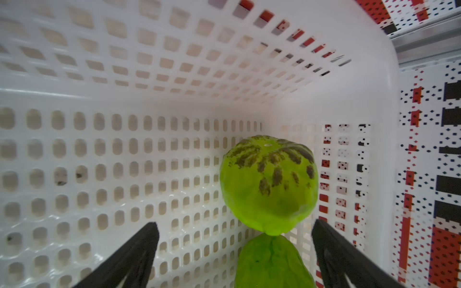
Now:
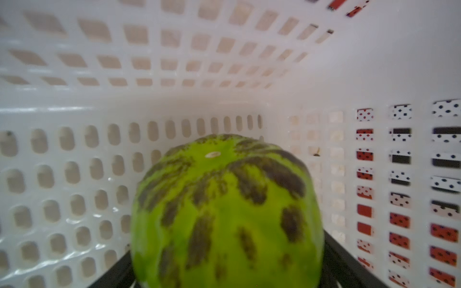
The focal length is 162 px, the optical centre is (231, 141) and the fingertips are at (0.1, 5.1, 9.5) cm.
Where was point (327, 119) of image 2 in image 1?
[305, 129]
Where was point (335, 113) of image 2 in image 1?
[310, 125]
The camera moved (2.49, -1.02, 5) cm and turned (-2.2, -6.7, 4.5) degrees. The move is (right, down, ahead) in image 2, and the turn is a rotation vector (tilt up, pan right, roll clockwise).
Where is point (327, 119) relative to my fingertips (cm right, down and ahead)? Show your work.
Match in image 1: (305, 129)
Lens distortion: small
With the camera's turn undone = (305, 129) rotated by (2.2, 6.7, -4.5) degrees = (328, 115)
Disparity in y = 115 − 119 = -4 px, too small to triangulate
Depth by eye ≈ 10.5 cm
Right of the camera = (x − centre x) × depth / focal length = (327 − 231) × 10.5 / 162 = 6.2 cm
Down from the camera = (y − centre y) × depth / focal length = (119 − 141) × 10.5 / 162 = -1.4 cm
Offset = (right, down, depth) − fingertips = (6.2, -1.4, 10.5) − (0.1, 5.1, 9.5) = (6.1, -6.5, 1.0) cm
Would the fingertips close on that exact spot? no
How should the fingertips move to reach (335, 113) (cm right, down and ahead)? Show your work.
Match in image 1: (310, 125)
Lens distortion: small
With the camera's turn undone = (310, 125) rotated by (2.2, 6.7, -4.5) degrees = (334, 110)
Disparity in y = 110 − 113 = -3 px, too small to triangulate
Depth by eye ≈ 10.1 cm
Right of the camera ≈ 6.4 cm
Down from the camera ≈ -1.6 cm
Offset = (right, down, depth) − fingertips = (6.4, -1.6, 10.1) − (0.1, 5.1, 9.5) = (6.3, -6.7, 0.6) cm
Would the fingertips close on that exact spot? no
